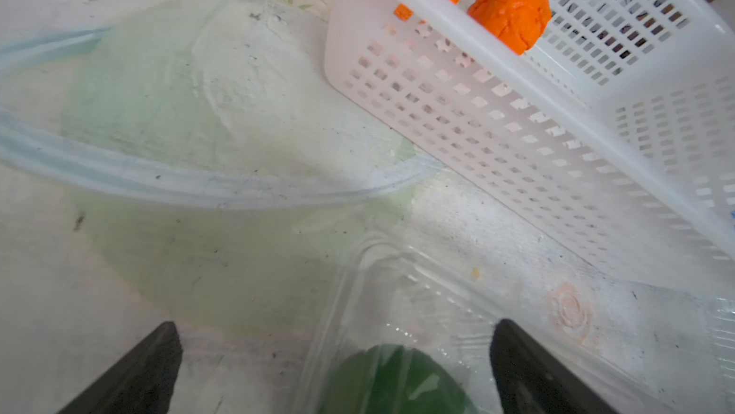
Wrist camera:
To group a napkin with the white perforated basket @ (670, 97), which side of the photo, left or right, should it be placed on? right
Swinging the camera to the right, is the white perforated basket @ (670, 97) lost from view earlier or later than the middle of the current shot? later
